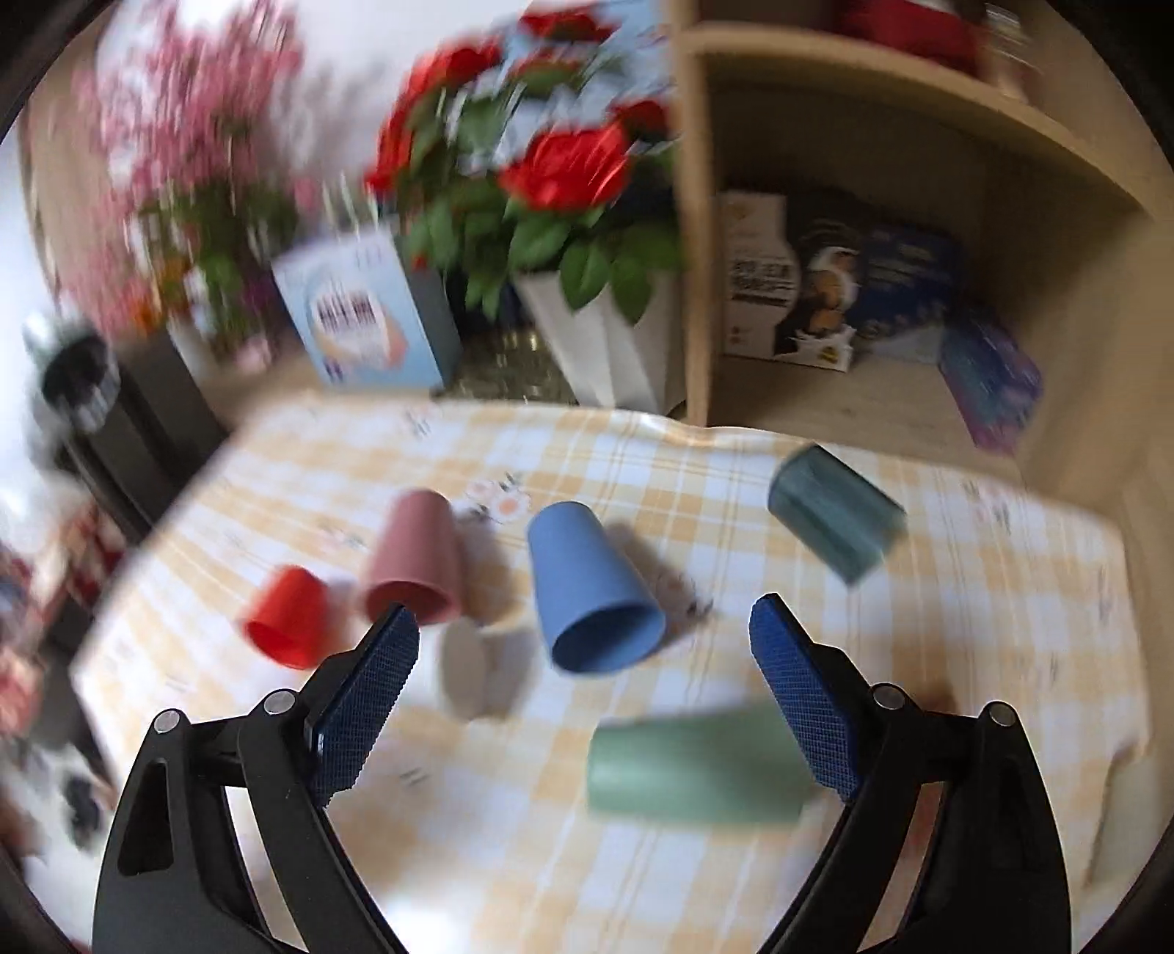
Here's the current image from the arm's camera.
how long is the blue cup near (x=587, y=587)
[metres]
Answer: I make the blue cup near (x=587, y=587) about 0.122 m.
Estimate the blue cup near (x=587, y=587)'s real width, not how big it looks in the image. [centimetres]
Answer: 6.4 cm, roughly.
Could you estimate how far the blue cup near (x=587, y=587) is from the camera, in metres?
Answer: Around 0.251 m.
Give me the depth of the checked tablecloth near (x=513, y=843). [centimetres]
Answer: It's 20.4 cm away.
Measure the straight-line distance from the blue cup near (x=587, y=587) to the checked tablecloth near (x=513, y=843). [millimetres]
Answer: 165 mm
